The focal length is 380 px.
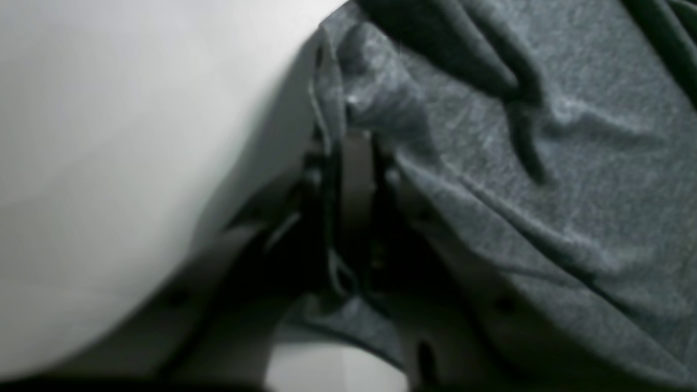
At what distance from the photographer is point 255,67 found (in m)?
0.166

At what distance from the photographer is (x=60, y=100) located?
139 mm

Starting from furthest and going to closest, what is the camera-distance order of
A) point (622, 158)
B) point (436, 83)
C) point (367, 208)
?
point (622, 158)
point (436, 83)
point (367, 208)

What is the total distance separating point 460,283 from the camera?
0.066 m

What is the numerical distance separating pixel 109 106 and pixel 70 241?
0.053 meters

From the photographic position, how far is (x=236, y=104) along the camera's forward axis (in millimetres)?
163

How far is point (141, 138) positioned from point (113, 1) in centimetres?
5.5

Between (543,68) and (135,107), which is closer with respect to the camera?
(135,107)

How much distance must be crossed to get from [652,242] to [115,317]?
301mm

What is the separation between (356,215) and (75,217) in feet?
0.370

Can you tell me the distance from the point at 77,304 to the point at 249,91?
106 mm

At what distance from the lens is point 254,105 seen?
0.166 meters

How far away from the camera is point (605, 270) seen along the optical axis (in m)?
0.222

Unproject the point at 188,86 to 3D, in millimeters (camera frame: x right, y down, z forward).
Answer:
(-67, -45, 155)

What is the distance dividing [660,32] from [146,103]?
1.062 feet

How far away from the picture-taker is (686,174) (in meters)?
0.266

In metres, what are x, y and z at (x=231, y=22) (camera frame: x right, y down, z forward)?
(-0.051, -0.075, 0.162)

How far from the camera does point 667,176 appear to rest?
25.7 centimetres

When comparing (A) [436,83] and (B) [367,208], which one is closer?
(B) [367,208]

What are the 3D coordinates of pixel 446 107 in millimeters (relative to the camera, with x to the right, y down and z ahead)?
(48, -44, 187)

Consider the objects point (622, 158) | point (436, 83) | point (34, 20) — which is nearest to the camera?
point (34, 20)

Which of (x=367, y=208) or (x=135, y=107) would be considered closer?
(x=367, y=208)

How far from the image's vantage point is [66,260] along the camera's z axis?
139 millimetres
